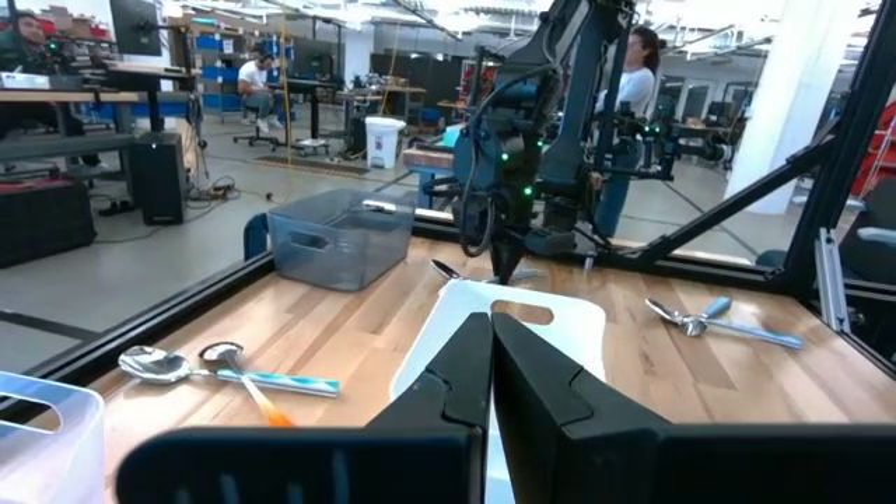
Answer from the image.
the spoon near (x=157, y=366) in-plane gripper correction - 24.9 centimeters to the left, 15.3 centimeters down
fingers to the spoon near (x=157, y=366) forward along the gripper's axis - 21.5 centimeters
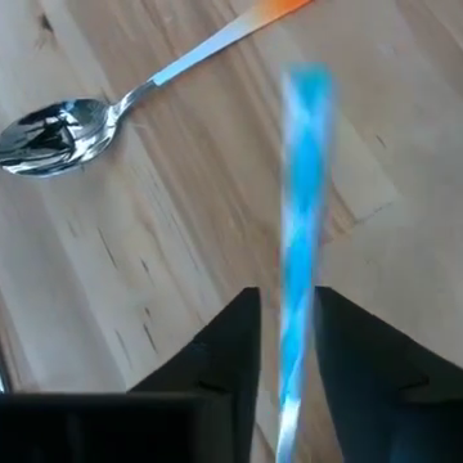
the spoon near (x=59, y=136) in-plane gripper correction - 9.2 centimeters to the left, 3.5 centimeters up
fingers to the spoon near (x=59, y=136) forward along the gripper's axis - 8.2 centimeters
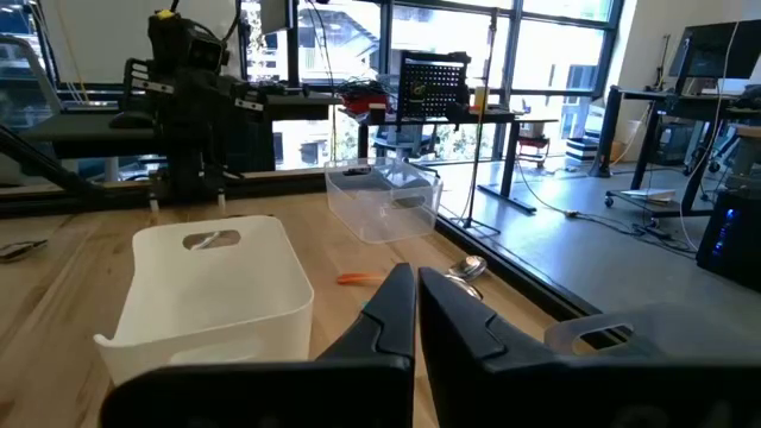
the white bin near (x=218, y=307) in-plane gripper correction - 18.6 centimeters to the left, 17.2 centimeters down
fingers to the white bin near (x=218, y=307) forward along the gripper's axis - 23.8 centimeters
